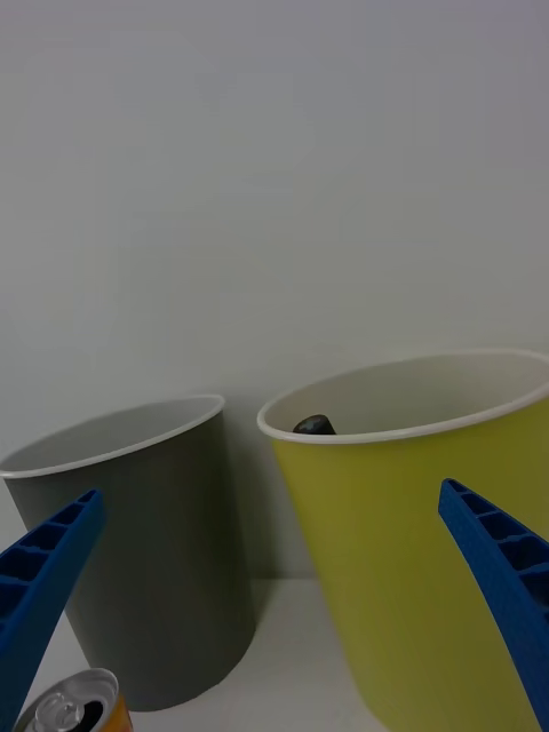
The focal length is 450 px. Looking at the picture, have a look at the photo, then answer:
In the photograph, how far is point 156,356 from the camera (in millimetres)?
504

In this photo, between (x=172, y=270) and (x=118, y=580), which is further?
(x=172, y=270)

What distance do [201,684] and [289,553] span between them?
0.162 m

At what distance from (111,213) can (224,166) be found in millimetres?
141

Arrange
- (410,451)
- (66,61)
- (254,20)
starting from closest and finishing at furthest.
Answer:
(410,451)
(254,20)
(66,61)

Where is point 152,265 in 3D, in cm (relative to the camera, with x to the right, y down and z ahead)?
(-12.8, -10.8, 47.9)

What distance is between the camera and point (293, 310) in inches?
17.28

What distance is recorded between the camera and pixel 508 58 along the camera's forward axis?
0.339m

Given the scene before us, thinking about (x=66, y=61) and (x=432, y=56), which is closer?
(x=432, y=56)

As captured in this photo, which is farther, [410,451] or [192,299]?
[192,299]

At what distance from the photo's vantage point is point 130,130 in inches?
17.80

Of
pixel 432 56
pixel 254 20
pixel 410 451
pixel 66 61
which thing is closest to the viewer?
pixel 410 451

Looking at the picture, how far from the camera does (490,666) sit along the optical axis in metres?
0.267

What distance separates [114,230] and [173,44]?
18.6 cm

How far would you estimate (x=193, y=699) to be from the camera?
0.387 metres

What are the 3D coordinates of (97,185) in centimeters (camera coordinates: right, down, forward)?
(-18.8, -19.5, 47.9)

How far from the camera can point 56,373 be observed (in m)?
0.564

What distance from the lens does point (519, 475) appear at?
24.7 cm

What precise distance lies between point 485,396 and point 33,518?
1.234 feet

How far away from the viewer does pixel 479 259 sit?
1.232ft

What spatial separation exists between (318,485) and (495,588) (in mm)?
171

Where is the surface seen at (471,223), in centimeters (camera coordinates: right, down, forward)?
(16.6, -12.0, 37.2)

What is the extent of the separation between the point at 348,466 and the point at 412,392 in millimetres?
183
